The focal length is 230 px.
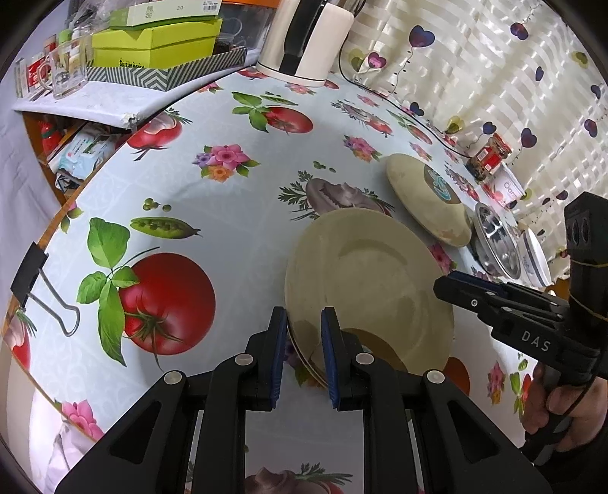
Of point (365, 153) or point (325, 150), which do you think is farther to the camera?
point (365, 153)

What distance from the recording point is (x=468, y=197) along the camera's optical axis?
360 millimetres

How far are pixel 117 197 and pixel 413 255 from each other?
0.842 ft

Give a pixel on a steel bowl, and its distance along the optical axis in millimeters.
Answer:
[498, 243], 280 millimeters

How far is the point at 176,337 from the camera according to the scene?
0.120 m

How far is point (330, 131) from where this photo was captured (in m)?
0.280

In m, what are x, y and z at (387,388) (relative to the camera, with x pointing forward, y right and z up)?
(0.060, 0.026, -0.041)

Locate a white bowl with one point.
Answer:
(536, 258)

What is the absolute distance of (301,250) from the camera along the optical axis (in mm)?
142

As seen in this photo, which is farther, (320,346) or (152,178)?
(152,178)

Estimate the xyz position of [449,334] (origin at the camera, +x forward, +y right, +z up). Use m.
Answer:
(0.157, 0.121, -0.066)

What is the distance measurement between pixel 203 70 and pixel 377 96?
17.06 inches

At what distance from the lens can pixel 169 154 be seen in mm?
180

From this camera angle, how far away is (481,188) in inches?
17.48

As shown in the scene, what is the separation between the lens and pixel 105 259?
0.399 ft

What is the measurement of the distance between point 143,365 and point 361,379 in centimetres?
12.2

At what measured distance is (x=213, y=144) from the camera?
0.662ft

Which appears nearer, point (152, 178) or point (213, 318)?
point (213, 318)

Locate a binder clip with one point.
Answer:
(42, 289)

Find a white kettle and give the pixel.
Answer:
[304, 38]

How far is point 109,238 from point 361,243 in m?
0.193
